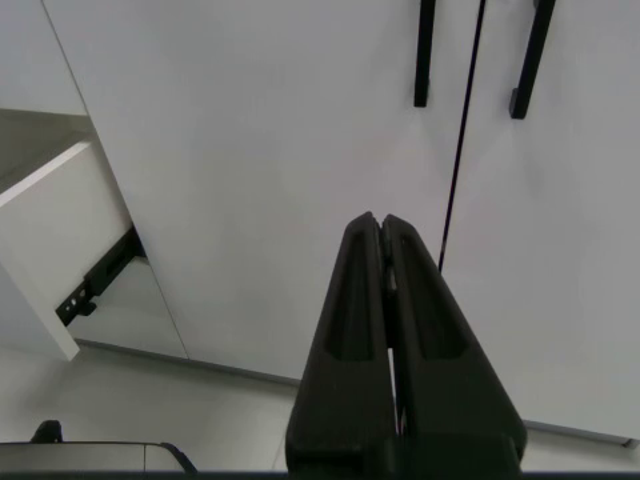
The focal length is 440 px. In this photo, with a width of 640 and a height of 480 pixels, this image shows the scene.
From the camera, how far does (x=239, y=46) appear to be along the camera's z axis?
0.399 m

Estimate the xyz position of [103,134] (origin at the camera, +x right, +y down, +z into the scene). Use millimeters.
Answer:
(-240, -118, 500)

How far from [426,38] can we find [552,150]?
6.38 inches

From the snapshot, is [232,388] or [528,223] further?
[232,388]

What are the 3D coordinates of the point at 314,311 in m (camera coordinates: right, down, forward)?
(-0.008, 0.099, 0.605)

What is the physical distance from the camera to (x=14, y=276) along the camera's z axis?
0.444 meters

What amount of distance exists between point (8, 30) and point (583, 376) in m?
0.786

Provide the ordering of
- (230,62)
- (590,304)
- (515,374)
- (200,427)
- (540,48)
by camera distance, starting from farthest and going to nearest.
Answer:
(200,427) > (515,374) > (590,304) > (230,62) > (540,48)

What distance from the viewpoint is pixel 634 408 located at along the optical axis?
589 mm

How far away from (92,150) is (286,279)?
277mm

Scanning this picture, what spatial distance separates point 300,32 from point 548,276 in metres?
0.371

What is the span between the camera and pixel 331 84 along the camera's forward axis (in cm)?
40.1

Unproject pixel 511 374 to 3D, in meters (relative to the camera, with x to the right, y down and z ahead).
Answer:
(0.271, 0.190, 0.599)

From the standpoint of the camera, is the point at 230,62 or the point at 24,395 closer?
the point at 230,62

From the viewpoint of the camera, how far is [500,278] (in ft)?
1.632

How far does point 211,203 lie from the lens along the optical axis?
0.526 m

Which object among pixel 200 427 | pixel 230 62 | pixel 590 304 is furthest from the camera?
pixel 200 427

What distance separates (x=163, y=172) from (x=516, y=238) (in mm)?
404

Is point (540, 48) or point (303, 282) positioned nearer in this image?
point (540, 48)

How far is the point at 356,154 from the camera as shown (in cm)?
44.0

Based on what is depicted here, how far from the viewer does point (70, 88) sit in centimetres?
47.5

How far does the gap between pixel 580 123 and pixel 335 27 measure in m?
0.231

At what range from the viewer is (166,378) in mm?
829
